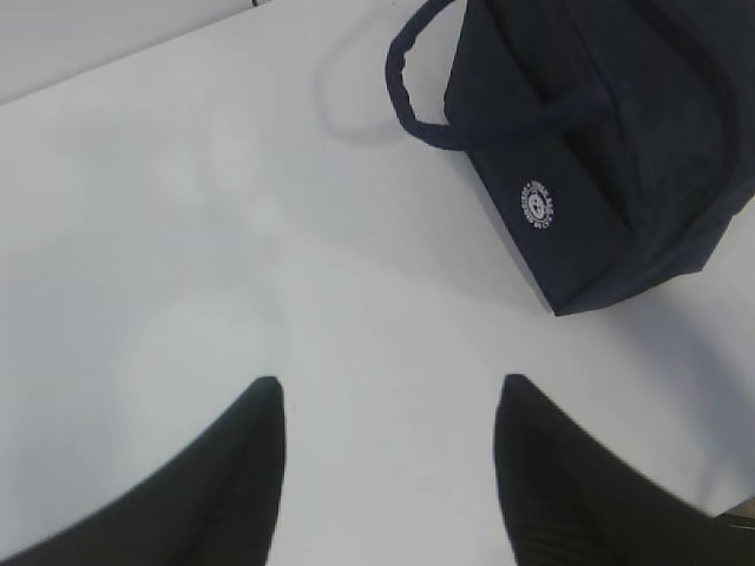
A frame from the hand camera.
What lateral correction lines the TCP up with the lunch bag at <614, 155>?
Right by 4.9in
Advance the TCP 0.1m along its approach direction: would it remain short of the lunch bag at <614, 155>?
Yep
